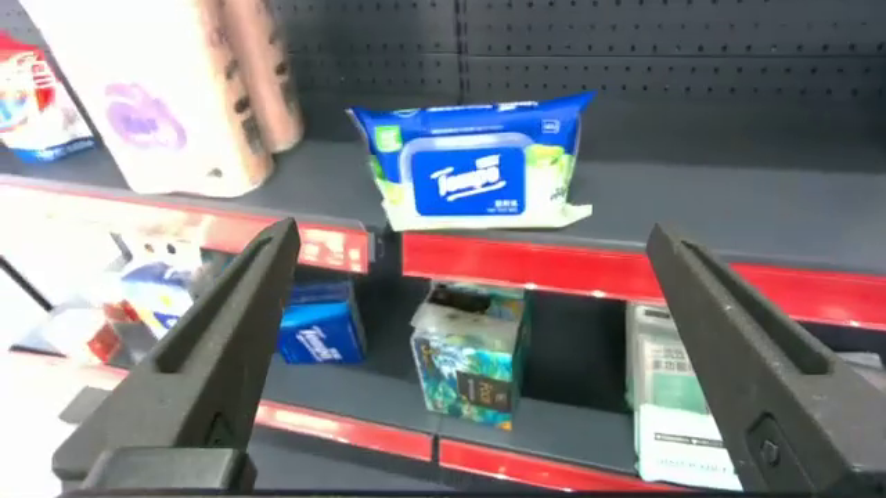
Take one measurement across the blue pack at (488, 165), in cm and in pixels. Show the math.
True size ≈ 17.1 cm
Endpoints: (373, 173), (574, 160)
Size in pixels = √((574 − 373)² + (173 − 160)²) = 201 px
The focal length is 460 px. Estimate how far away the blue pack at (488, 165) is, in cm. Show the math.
Distance from the camera = focal length × true size / size in pixels = 460 × 17.1 / 201 = 39.1 cm
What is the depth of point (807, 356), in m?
0.083
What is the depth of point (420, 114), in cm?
37.9
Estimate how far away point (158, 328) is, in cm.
75.8
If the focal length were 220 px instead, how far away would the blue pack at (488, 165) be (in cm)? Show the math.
Distance from the camera = focal length × true size / size in pixels = 220 × 17.1 / 201 = 18.7 cm
